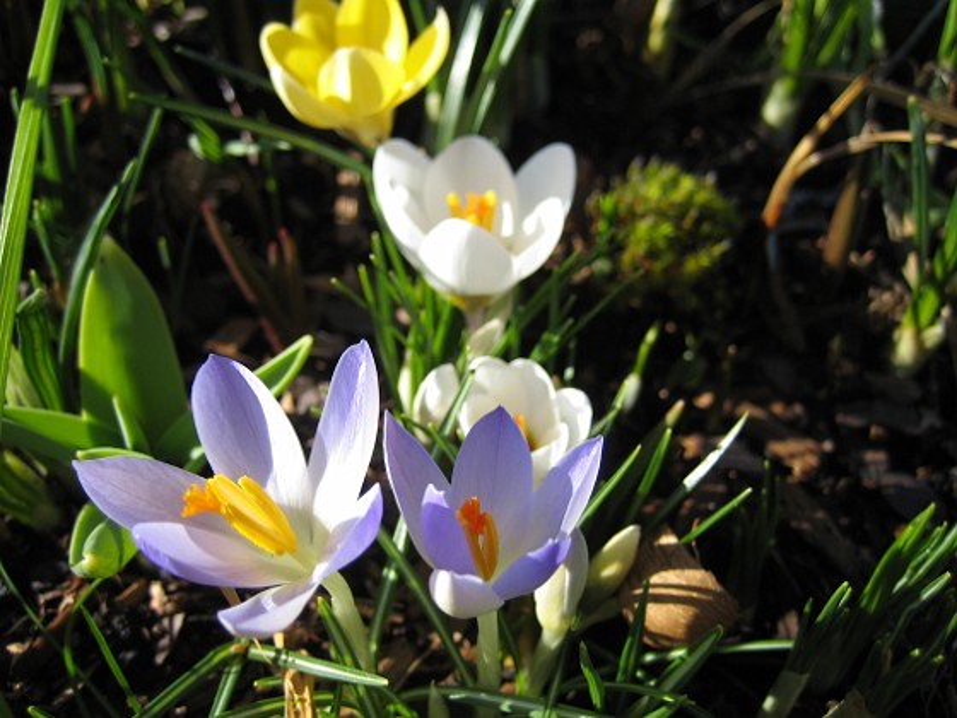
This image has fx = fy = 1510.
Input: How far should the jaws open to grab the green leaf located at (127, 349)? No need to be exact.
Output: approximately 19 mm
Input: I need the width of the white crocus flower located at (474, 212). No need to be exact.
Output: approximately 39 mm
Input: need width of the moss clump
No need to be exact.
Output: approximately 36 mm
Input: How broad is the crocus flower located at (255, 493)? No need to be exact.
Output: approximately 42 mm
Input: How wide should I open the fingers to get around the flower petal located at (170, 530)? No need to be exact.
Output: approximately 15 mm
